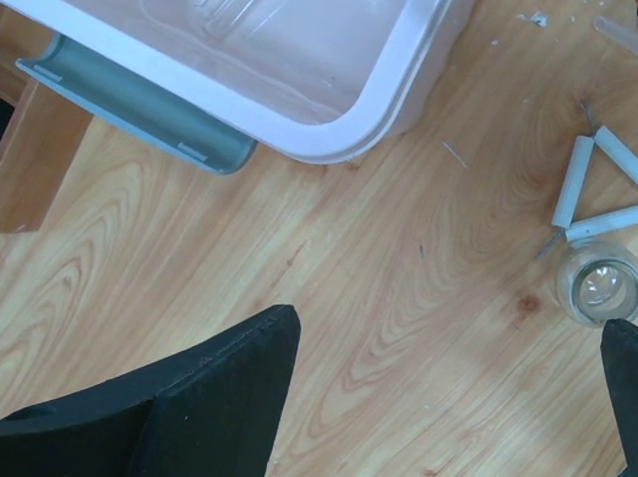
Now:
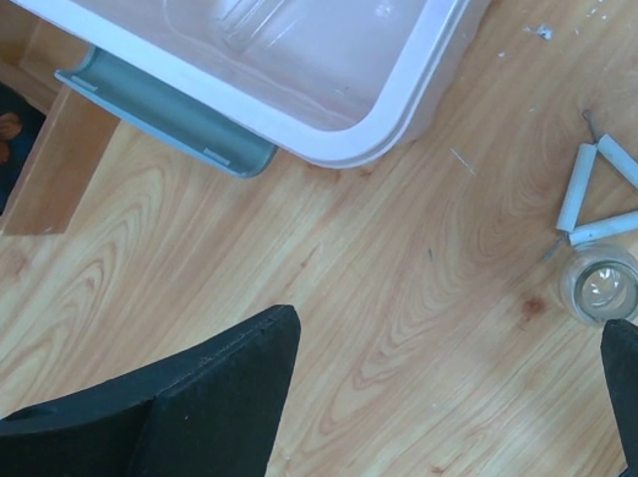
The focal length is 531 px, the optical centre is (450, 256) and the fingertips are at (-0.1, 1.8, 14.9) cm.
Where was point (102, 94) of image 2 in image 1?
[67, 85]
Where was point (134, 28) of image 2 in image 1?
[102, 15]
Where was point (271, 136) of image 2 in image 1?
[250, 130]
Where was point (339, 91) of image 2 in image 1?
[326, 81]
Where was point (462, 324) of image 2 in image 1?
[454, 324]
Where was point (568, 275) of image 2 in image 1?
[564, 273]
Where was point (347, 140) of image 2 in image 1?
[331, 133]
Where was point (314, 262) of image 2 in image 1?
[300, 260]
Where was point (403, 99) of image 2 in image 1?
[390, 90]
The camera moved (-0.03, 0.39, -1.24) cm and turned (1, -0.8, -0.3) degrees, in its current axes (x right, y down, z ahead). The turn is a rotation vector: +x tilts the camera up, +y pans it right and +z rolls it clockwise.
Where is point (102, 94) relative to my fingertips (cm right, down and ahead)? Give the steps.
In image 1: (67, 85)
Lens distortion: small
Corrected for the turn = (67, 85) rotated by (-1, 0.8, 0.3) degrees = (81, 95)
Disparity in x = 81 − 102 = -21 px
Pixels from centre = 81 − 450 = -369 px
Depth = (focal length × move right − pixels from centre × move ahead) ÷ disparity = (531 × (-0.03) − (-369) × (-1.24)) ÷ (-21) = (-15.93 − 457.56) ÷ (-21) = -473.49 ÷ (-21) = 22.5 cm
Right of the camera ≈ -14.9 cm
Down from the camera ≈ -7.0 cm
Offset = (right, down, depth) − fingertips = (-14.9, -7.0, 22.5) − (-0.1, 1.8, 14.9) = (-14.8, -8.8, 7.6) cm
Between the fingers? no
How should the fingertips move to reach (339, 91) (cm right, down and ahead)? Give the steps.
In image 1: (326, 81)
Lens distortion: small
Corrected for the turn = (326, 81) rotated by (-1, 0.8, 0.3) degrees = (335, 91)
Disparity in x = 335 − 339 = -4 px, too small to triangulate
Depth ≈ 34.6 cm
Right of the camera = (x − centre x) × depth ÷ focal length = (339 − 450) × 34.6 ÷ 531 = -7.2 cm
Down from the camera = (y − centre y) × depth ÷ focal length = (91 − 256) × 34.6 ÷ 531 = -10.8 cm
Offset = (right, down, depth) − fingertips = (-7.2, -10.8, 34.6) − (-0.1, 1.8, 14.9) = (-7.1, -12.6, 19.7) cm
Between the fingers? no
